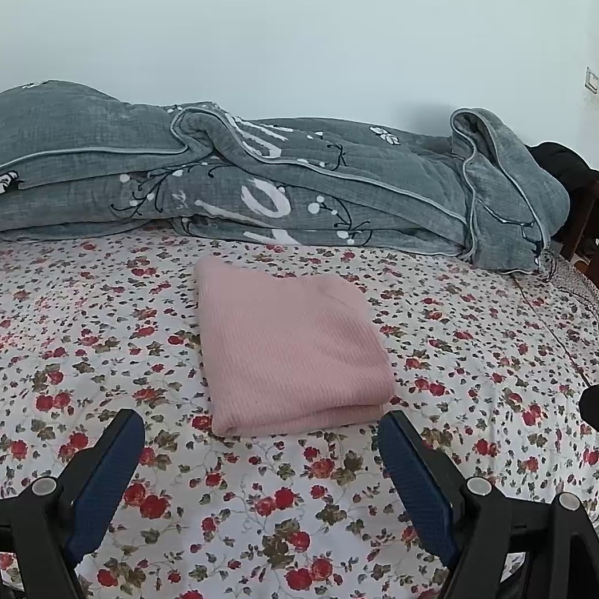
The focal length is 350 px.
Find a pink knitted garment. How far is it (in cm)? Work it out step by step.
Location: (294, 353)
Opposite edges: (201, 348), (378, 335)
Size in pixels = √((378 - 201)² + (348 - 335)²) = 177 px
Real size ≈ 18.7 cm
Distance = focal length · real size / size in pixels = 350 · 18.7 / 177 = 37.0 cm
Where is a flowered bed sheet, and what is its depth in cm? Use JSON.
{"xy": [24, 346], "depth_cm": 38.4}
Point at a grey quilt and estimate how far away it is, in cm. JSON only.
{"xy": [49, 160], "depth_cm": 50.1}
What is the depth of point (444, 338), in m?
0.458
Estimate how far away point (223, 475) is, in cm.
29.0
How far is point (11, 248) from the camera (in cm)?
59.1
